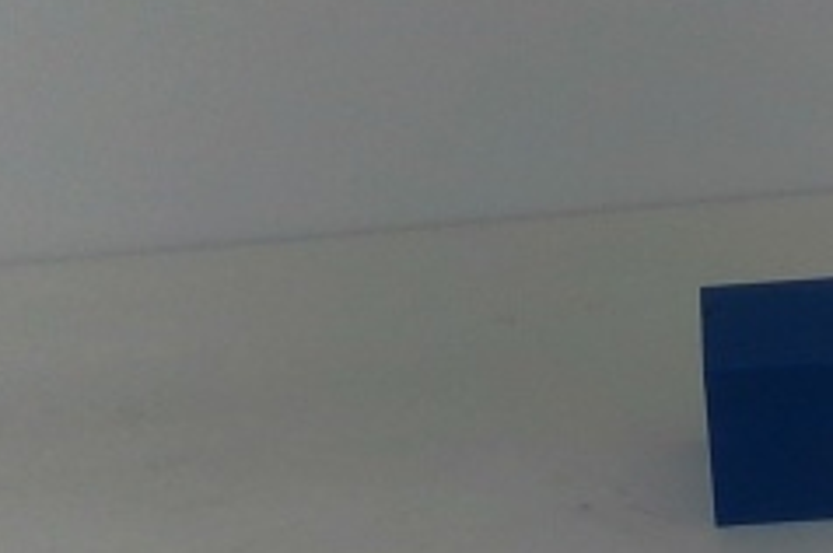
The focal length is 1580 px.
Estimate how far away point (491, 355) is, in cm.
55.7
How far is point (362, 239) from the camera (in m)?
0.662
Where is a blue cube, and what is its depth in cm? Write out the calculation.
Pixel: (796, 330)
Opposite edges: (792, 280), (808, 521)
Apparent size = sqrt((808 - 792)^2 + (521 - 280)^2) = 242 px
Real size: about 7.1 cm
Distance = focal length * real size / apparent size = 1580 * 7.1 / 242 = 46.4 cm
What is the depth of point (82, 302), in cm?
62.2
